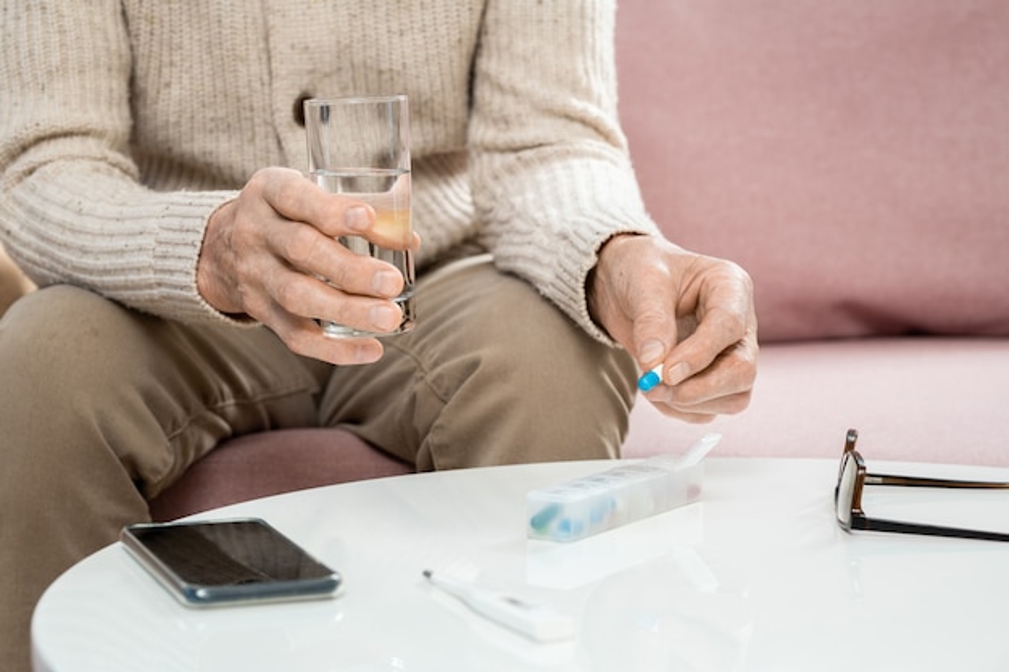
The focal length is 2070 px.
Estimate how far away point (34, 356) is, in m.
1.476
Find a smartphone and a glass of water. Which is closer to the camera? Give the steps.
Smartphone: at (228, 563), depth ≈ 116.2 cm
Glass of water: at (366, 176), depth ≈ 132.7 cm
Comparison: 116.2 < 132.7
Answer: smartphone
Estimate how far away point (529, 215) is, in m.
1.682
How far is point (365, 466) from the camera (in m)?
1.671
